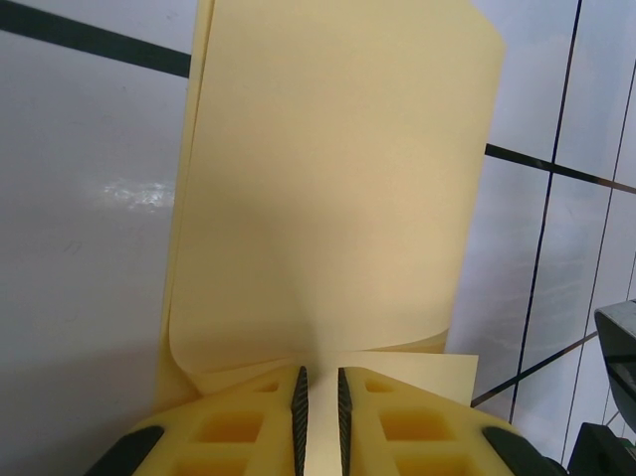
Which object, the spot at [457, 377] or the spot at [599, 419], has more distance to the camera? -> the spot at [599, 419]
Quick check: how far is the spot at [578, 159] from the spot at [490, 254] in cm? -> around 9.2 cm
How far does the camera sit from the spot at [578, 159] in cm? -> around 19.5 cm
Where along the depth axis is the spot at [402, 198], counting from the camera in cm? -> around 10.9 cm
